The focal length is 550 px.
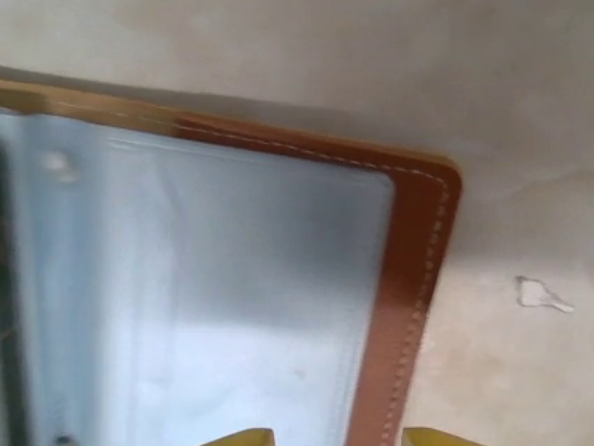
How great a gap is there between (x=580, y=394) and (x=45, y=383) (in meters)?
0.13

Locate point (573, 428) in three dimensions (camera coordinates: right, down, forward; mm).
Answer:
(73, 54, 137)

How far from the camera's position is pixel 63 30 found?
0.365 feet

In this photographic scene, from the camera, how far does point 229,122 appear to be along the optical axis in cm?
11.5

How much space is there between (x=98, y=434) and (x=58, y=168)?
0.06 meters

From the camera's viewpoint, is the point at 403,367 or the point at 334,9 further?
the point at 403,367

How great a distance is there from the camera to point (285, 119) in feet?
0.38

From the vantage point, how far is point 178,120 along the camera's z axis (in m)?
0.11

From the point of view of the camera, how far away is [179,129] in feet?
0.38

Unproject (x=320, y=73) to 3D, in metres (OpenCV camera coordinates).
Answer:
(0.005, -0.030, 0.112)

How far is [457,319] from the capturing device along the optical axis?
12.8 cm

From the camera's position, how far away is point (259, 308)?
124mm

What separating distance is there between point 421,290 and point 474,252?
0.01 metres

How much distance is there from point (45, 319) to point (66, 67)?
53 mm

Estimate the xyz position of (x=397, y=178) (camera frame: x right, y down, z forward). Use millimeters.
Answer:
(21, -9, 116)

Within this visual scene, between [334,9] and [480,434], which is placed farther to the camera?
[480,434]

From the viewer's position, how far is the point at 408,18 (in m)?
0.11

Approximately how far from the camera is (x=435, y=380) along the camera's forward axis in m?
0.13

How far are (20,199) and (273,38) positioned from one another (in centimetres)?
6.0

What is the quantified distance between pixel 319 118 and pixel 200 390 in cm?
6.8
